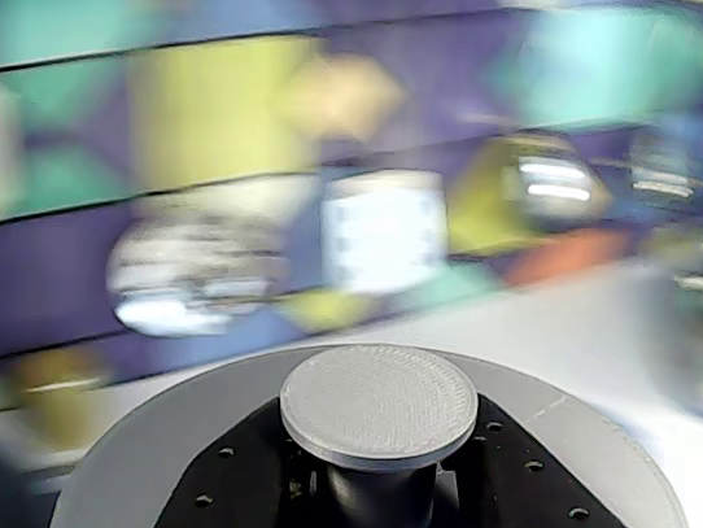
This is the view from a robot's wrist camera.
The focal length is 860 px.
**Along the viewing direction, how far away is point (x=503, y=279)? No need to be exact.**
42 centimetres

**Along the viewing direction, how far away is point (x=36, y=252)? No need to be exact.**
31 centimetres

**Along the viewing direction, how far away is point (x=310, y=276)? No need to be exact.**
37 centimetres

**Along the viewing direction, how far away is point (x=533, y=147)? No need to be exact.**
39 centimetres

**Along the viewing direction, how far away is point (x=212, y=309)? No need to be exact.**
35 centimetres

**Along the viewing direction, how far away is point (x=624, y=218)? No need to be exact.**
43 centimetres

